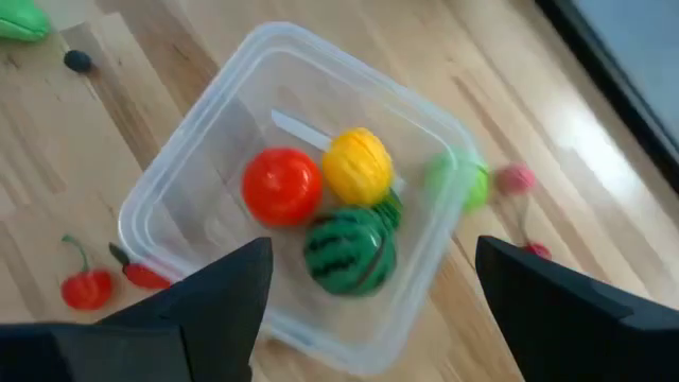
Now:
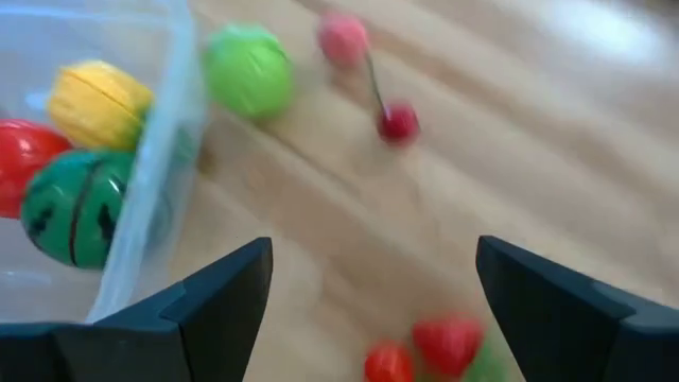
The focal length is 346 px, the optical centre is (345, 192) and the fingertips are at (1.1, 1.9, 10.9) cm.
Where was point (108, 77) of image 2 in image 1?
[379, 152]
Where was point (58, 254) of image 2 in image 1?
[341, 286]
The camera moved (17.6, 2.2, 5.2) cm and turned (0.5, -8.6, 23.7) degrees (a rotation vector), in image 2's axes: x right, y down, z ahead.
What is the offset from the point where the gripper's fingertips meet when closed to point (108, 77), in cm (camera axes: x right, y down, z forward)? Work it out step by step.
Same point in image 1: (379, 152)
Lens distortion: small
With the camera's turn undone = (379, 152) rotated by (-0.5, 8.6, -23.7) degrees = (412, 133)
Disparity in x = 412 − 108 = 304 px
Pixels from centre = 412 − 345 = 67 px
Depth = (focal length × move right − pixels from centre × move ahead) ÷ disparity = (346 × 17.6 − 67 × 5.2) ÷ 304 = (6089.6 − 348.4) ÷ 304 = 5741.2 ÷ 304 = 18.9 cm
Right of the camera ≈ -13.1 cm
Down from the camera ≈ -6.4 cm
Offset = (right, down, depth) − fingertips = (-13.1, -6.4, 18.9) − (1.1, 1.9, 10.9) = (-14.2, -8.3, 8.0) cm
Between the fingers? no
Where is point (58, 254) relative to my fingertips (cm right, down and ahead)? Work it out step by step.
Same point in image 1: (341, 286)
Lens distortion: small
With the camera's turn undone = (341, 286) rotated by (-0.5, 8.6, -23.7) degrees = (432, 274)
Disparity in x = 432 − 58 = 374 px
Pixels from centre = 432 − 345 = 87 px
Depth = (focal length × move right − pixels from centre × move ahead) ÷ disparity = (346 × 17.6 − 87 × 5.2) ÷ 374 = (6089.6 − 452.4) ÷ 374 = 5637.2 ÷ 374 = 15.1 cm
Right of the camera ≈ -12.7 cm
Down from the camera ≈ 2.7 cm
Offset = (right, down, depth) − fingertips = (-12.7, 2.7, 15.1) − (1.1, 1.9, 10.9) = (-13.8, 0.8, 4.2) cm
Between the fingers? no
